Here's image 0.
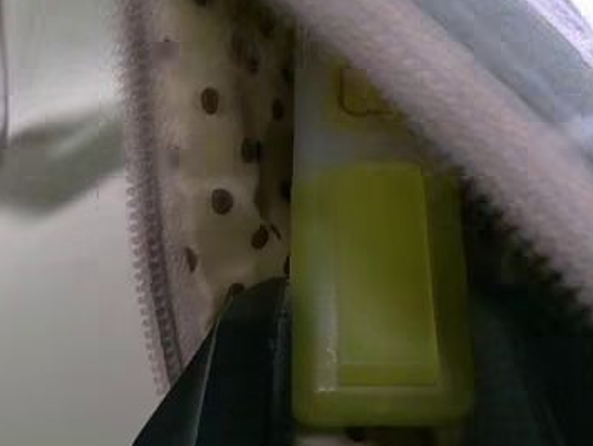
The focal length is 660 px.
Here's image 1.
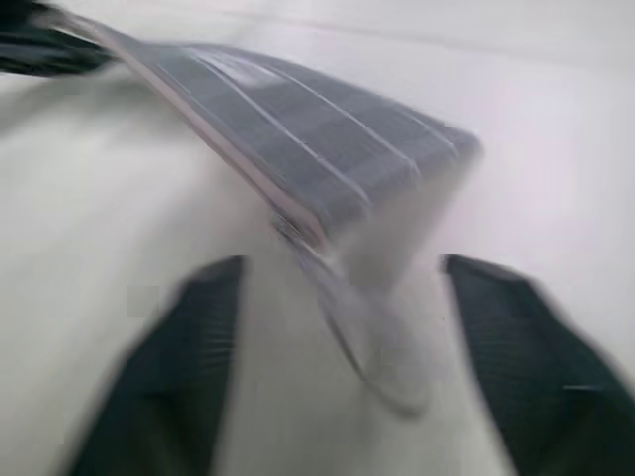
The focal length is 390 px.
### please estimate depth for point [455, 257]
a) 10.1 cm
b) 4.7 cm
a

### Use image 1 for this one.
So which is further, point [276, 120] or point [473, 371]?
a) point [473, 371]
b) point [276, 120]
b

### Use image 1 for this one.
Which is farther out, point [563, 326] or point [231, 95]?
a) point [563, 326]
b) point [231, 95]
b

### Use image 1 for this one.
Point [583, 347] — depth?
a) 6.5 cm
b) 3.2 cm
a

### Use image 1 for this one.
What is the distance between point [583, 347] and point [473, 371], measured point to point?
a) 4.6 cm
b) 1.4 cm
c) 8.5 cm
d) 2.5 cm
d

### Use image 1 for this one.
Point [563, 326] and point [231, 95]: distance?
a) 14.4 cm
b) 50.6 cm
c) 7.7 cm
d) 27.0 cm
a

